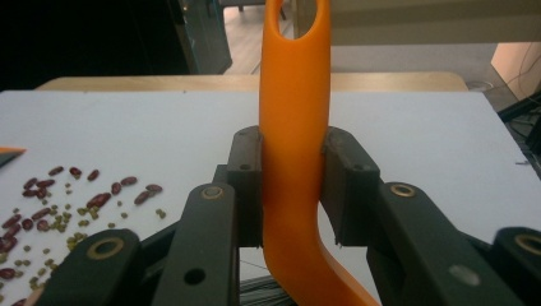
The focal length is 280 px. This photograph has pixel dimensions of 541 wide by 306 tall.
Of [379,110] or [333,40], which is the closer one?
[379,110]

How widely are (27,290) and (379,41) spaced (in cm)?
152.2

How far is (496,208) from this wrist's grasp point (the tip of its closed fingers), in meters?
0.193

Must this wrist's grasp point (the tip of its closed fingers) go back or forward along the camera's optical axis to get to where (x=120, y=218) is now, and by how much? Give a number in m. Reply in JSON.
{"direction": "forward", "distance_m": 0.135}

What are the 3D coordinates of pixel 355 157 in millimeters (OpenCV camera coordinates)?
(25, 1, 80)

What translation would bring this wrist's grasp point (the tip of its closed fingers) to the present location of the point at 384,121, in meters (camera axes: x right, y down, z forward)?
(0.121, -0.042, 0.201)

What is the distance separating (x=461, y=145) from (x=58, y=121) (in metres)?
0.527

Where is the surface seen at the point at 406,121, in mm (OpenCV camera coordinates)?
(152, -35, 308)

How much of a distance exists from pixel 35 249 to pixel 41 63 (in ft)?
4.002

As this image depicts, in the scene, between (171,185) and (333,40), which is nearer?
(171,185)

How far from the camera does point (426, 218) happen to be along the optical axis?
0.202 ft

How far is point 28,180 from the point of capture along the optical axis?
1.014 feet

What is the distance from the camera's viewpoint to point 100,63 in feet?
4.103

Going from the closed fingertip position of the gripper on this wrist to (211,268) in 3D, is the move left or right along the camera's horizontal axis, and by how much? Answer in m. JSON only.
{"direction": "left", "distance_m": 0.019}

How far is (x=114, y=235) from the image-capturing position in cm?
6.1

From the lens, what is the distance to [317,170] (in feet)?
0.294

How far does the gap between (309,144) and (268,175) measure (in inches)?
0.65

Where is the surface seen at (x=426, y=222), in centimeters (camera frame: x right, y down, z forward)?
(3.4, 1.5, 6.0)

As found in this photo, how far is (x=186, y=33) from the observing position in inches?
59.96

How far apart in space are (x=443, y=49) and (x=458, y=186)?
183.9 centimetres

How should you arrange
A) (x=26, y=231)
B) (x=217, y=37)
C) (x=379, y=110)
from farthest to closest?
(x=217, y=37)
(x=379, y=110)
(x=26, y=231)

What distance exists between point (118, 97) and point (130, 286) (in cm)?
47.5

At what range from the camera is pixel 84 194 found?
27.9 centimetres

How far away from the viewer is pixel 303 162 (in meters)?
0.088

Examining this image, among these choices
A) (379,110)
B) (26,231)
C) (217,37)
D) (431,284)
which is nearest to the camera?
(431,284)

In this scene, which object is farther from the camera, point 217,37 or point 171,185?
point 217,37

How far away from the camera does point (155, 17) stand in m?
1.334
